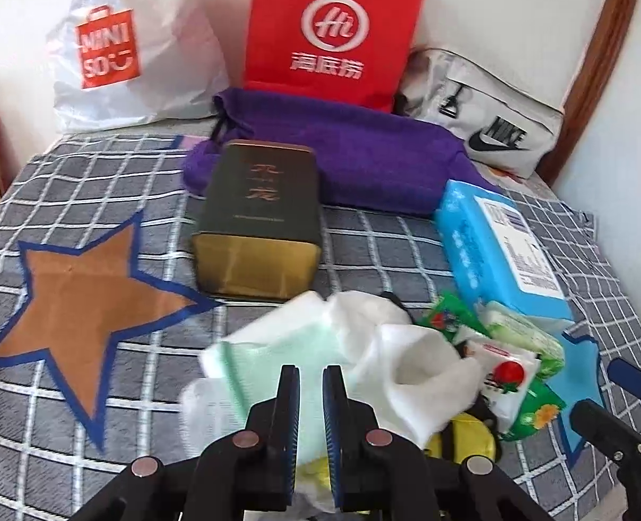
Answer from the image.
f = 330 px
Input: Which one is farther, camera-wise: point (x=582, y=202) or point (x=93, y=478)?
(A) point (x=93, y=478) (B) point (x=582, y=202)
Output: B
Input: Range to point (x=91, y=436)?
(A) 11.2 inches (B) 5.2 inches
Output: B
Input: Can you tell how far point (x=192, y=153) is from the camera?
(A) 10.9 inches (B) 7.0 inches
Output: A
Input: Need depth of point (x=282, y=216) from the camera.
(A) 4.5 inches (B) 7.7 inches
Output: B
